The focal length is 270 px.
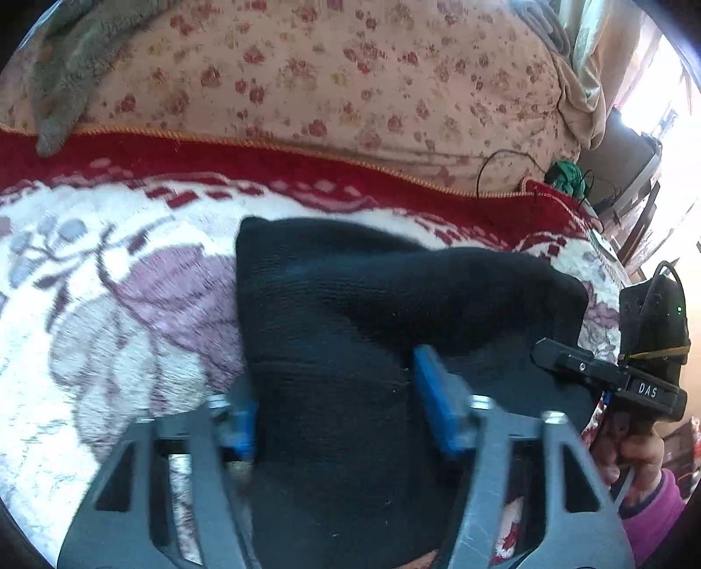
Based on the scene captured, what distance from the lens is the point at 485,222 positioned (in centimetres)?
43.0

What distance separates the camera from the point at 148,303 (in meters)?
0.117

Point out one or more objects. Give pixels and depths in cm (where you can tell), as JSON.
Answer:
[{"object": "black cable", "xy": [479, 176]}, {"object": "black knit pants", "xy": [373, 315], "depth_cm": 10.4}, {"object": "floral quilt", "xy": [329, 79], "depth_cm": 28.1}]

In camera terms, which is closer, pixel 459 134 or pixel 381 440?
pixel 381 440

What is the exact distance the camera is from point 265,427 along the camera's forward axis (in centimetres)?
8.3

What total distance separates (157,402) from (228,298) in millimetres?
71

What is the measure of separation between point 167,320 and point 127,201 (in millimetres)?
130

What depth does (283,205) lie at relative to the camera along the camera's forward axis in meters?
0.228

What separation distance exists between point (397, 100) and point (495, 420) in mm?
410

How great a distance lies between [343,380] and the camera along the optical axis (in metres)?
0.091

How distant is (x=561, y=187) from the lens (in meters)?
0.513

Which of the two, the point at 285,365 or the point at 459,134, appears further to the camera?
the point at 459,134

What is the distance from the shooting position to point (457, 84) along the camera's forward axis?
0.364m

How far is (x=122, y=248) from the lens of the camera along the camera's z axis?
130 millimetres

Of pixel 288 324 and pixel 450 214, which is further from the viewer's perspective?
pixel 450 214

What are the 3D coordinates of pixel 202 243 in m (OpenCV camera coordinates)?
(-0.096, -0.029, 0.160)

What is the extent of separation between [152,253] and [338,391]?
5.59 inches

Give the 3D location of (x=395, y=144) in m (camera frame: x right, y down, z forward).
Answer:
(0.070, -0.206, 0.348)
